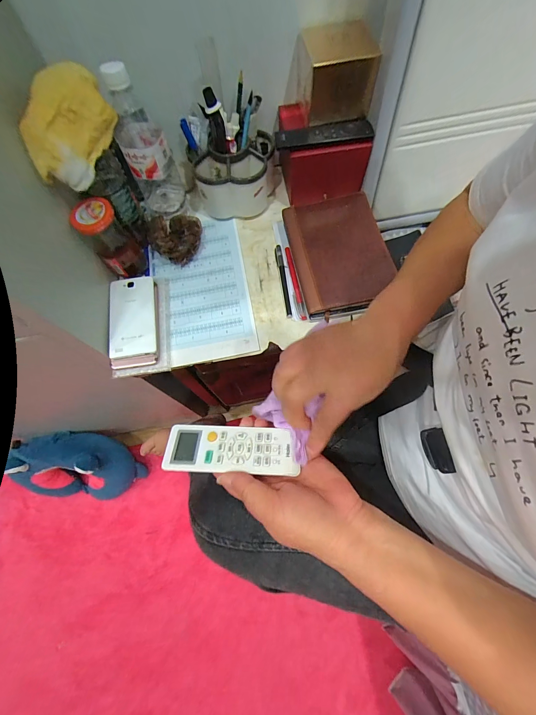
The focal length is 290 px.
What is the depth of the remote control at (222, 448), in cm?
29.7
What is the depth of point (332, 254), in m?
0.471
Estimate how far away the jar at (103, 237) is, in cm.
46.6
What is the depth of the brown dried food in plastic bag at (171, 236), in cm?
51.1
